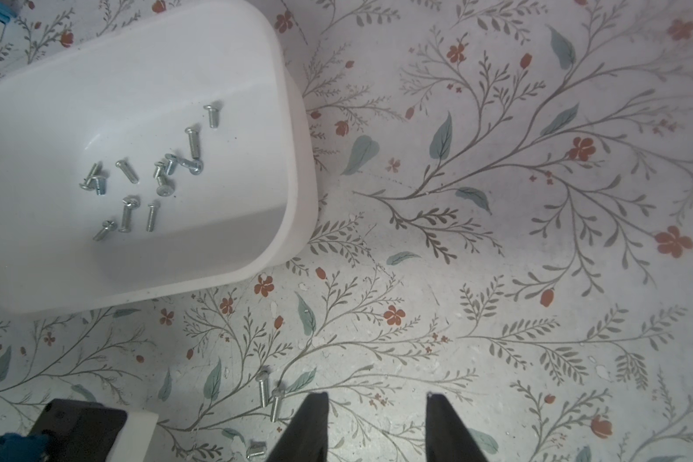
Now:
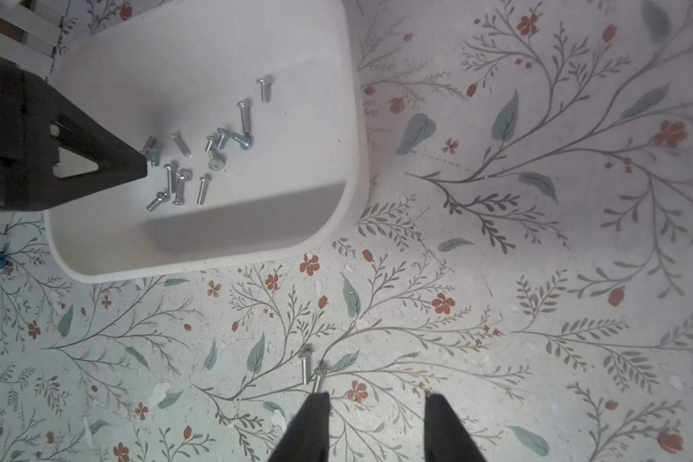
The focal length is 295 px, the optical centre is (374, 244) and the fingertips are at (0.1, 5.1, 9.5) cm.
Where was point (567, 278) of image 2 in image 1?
[504, 283]
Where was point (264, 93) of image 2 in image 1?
[212, 119]
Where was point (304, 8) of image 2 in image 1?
[243, 39]
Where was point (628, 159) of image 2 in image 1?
[548, 172]
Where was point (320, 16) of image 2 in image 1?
[260, 46]
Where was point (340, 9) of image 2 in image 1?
[273, 40]
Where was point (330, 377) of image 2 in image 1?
[288, 398]
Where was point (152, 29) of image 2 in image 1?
[89, 60]
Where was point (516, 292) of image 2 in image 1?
[460, 300]
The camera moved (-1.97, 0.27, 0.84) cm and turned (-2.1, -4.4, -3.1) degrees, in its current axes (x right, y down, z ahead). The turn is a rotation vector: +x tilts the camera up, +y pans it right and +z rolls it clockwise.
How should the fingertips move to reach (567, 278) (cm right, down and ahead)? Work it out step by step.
Same point in image 1: (504, 283)
Lens distortion: small
Corrected for the turn = (504, 283) rotated by (2.1, 4.4, 3.1) degrees = (529, 281)
Parallax in x = 529 − 567 = -38 px
Pixels from centre = 529 − 374 = 155 px
Depth = (focal length × move right − pixels from centre × move ahead) / parallax = (295 × (-1.97) − 155 × 0.84) / (-38) = (-581.15 − 130.2) / (-38) = -711.35 / (-38) = 18.7 cm
Right of the camera ≈ 12.3 cm
Down from the camera ≈ 2.0 cm
From the fingertips = (right, down, depth) − fingertips = (12.3, 2.0, 18.7) − (0.1, 5.1, 9.5) = (12.2, -3.1, 9.2) cm
Between the fingers? no
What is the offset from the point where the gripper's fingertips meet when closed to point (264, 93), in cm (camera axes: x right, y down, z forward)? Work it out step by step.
Same point in image 1: (212, 119)
Lens distortion: small
Corrected for the turn = (212, 119) rotated by (2.1, 4.4, 3.1) degrees = (245, 103)
Parallax in x = 245 − 264 = -19 px
Pixels from centre = 245 − 374 = -129 px
Depth = (focal length × move right − pixels from centre × move ahead) / parallax = (295 × (-1.97) − (-129) × 0.84) / (-19) = (-581.15 − (-108.36)) / (-19) = -472.79 / (-19) = 24.9 cm
Right of the camera ≈ -9.3 cm
Down from the camera ≈ -11.8 cm
From the fingertips = (right, down, depth) − fingertips = (-9.3, -11.8, 24.9) − (0.1, 5.1, 9.5) = (-9.4, -16.9, 15.4) cm
Between the fingers? no
